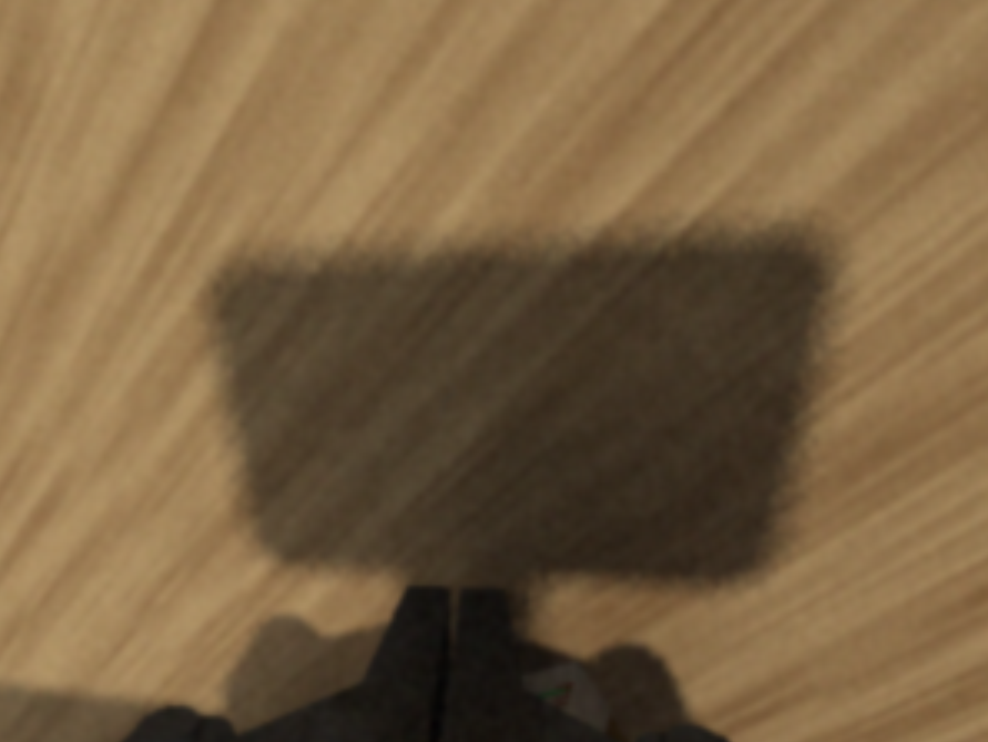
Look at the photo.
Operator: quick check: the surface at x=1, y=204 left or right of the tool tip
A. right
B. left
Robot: B
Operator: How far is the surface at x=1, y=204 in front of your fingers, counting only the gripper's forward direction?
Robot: 6 mm
